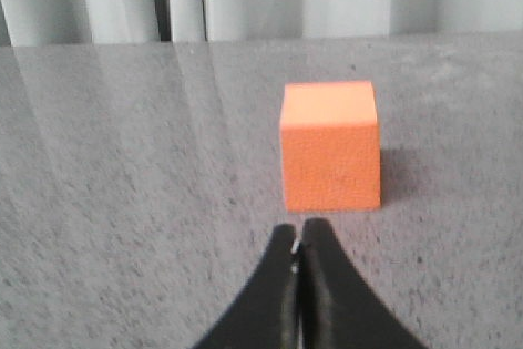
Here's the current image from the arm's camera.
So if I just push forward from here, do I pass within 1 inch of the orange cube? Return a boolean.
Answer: false
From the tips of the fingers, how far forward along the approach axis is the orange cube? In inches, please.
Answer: around 7.8 inches
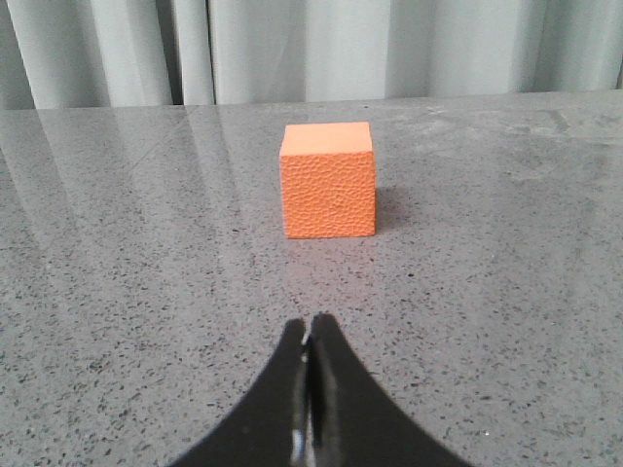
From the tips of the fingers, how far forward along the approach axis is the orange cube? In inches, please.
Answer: around 7.5 inches
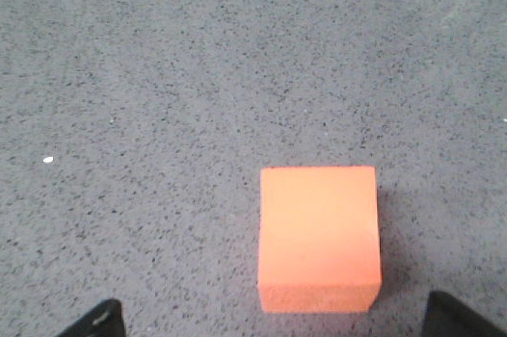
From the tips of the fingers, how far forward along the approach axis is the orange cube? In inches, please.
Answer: around 4.2 inches
